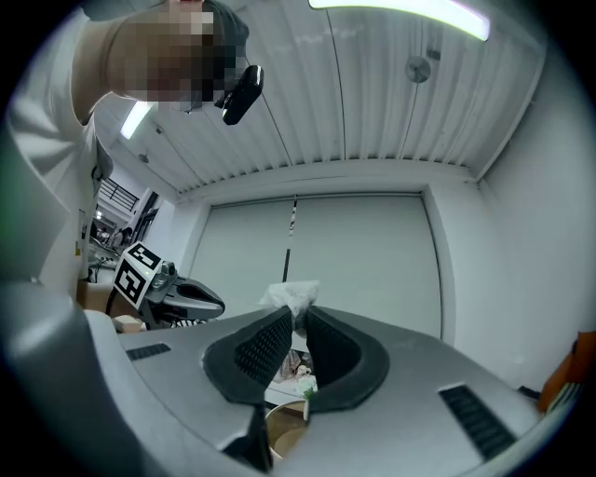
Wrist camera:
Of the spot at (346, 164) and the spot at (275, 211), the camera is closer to the spot at (346, 164).
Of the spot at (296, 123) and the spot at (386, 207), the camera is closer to the spot at (296, 123).
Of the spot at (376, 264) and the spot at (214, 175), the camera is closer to the spot at (376, 264).
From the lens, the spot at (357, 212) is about 170 cm away.
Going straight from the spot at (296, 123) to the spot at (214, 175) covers 165 cm.
